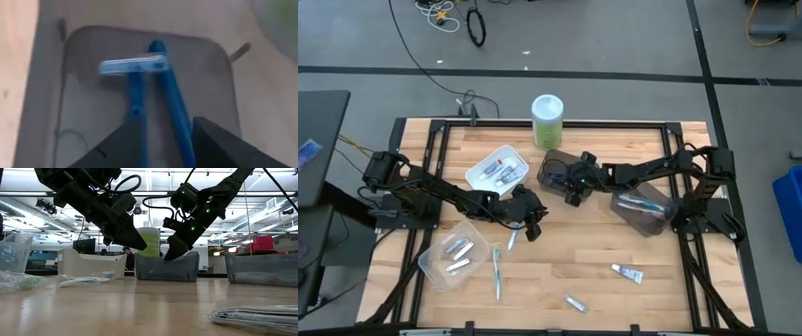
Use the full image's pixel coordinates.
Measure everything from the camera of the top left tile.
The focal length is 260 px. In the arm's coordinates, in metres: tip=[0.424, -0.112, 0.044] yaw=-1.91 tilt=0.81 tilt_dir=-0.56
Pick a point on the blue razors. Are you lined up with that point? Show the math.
Blue razors: at (134, 95)
Going straight down, the gripper lands at: (144, 147)
Offset right in the image ~ -0.007 m
Offset up in the image ~ 0.030 m
Image right, in the arm's axes = (cos(yaw), sin(yaw)) = (cos(-1.91), sin(-1.91)) = (-0.333, -0.943)
Image up, in the arm's axes = (-sin(yaw), cos(yaw)) = (0.943, -0.333)
Move = offset right * image right + offset up * image up = -0.007 * (-0.333, -0.943) + 0.030 * (0.943, -0.333) = (0.031, -0.003) m
Goal = tip + move = (0.424, -0.112) + (0.031, -0.003) = (0.455, -0.115) m
Length of the move = sqrt(0.031**2 + (-0.003)**2) = 0.031 m
Lined up (within 0.02 m)? 0.031 >= 0.02, so no
